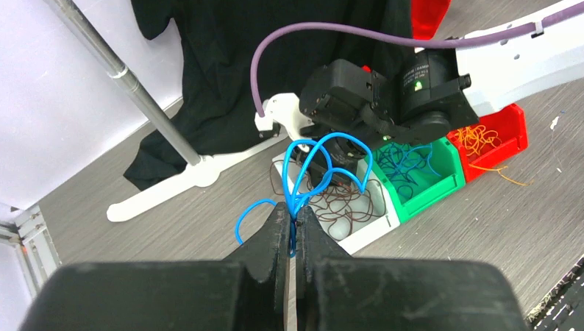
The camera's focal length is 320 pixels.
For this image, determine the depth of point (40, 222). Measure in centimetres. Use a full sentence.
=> The distance between the camera and point (40, 222) comes out to 62.5 cm.
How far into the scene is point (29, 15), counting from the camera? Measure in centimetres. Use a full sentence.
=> The distance between the lens and point (29, 15) is 46.5 cm.
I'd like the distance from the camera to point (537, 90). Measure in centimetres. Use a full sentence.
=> Along the camera's viewing axis, point (537, 90) is 26.1 cm out.
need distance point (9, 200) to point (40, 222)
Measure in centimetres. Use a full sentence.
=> distance from point (9, 200) to point (40, 222) is roughly 7.2 cm
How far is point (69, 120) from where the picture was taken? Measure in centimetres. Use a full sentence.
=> From where the picture was taken, point (69, 120) is about 59.6 cm away.
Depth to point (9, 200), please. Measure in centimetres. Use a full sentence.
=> In this image, the depth of point (9, 200) is roughly 62.3 cm.
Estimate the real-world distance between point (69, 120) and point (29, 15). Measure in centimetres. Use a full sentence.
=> The actual distance between point (69, 120) and point (29, 15) is close to 19.1 cm.
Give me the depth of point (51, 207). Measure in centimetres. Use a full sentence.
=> The distance between the lens and point (51, 207) is 63.0 cm.
